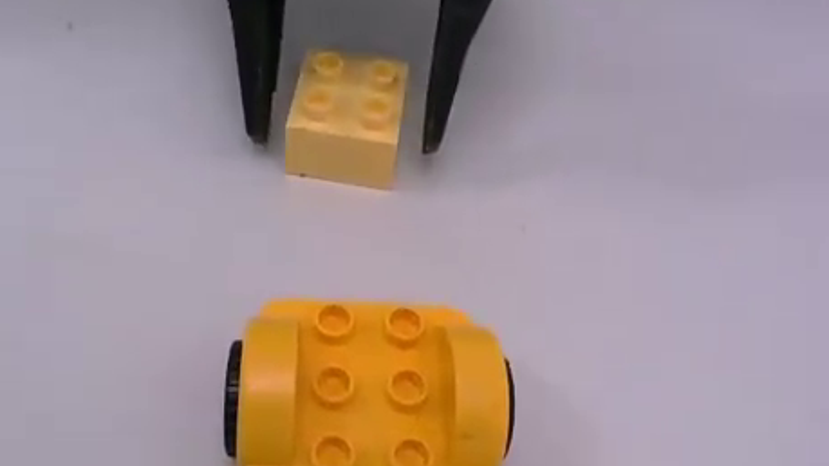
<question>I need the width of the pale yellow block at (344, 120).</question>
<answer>1.2 inches.</answer>
